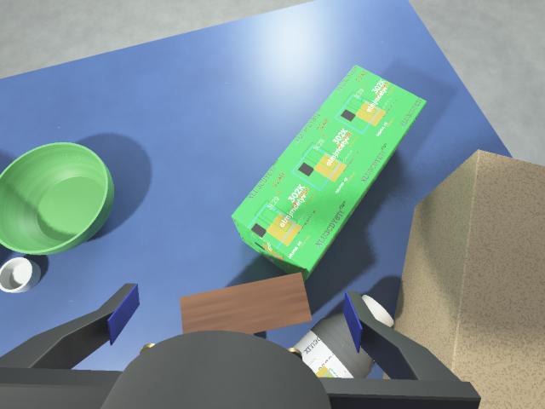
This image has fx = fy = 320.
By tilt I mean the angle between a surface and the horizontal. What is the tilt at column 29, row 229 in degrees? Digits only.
46
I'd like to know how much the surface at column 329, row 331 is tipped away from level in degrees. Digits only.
40
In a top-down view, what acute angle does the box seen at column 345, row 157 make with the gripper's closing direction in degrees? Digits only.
55
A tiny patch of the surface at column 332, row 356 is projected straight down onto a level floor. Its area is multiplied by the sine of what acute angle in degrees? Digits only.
80
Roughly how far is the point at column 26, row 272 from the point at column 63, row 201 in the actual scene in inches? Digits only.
2.8
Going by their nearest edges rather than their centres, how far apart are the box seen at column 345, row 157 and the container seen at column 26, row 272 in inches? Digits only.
7.4
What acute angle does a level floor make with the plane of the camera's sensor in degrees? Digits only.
21
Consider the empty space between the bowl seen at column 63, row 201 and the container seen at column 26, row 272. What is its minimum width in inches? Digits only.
0.5
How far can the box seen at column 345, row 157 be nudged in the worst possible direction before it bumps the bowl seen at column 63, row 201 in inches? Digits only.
4.7
